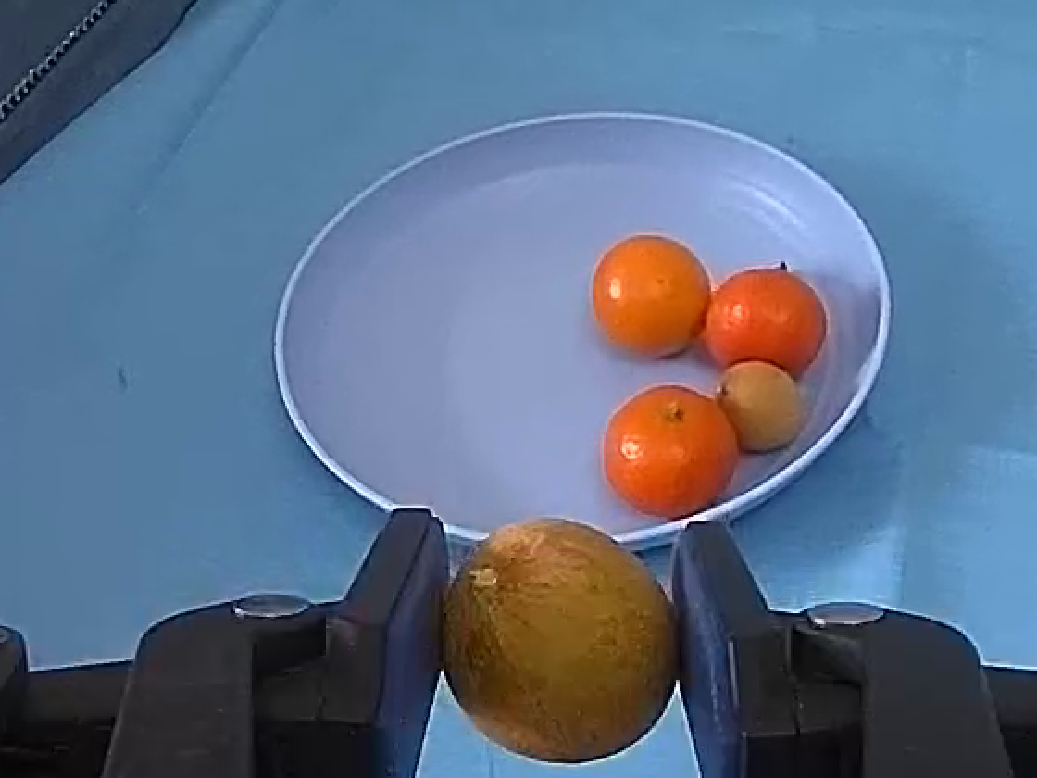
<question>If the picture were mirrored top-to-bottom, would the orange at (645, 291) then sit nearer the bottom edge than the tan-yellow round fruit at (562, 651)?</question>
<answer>Yes</answer>
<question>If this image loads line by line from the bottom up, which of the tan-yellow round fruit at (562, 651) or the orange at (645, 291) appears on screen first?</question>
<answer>The tan-yellow round fruit</answer>
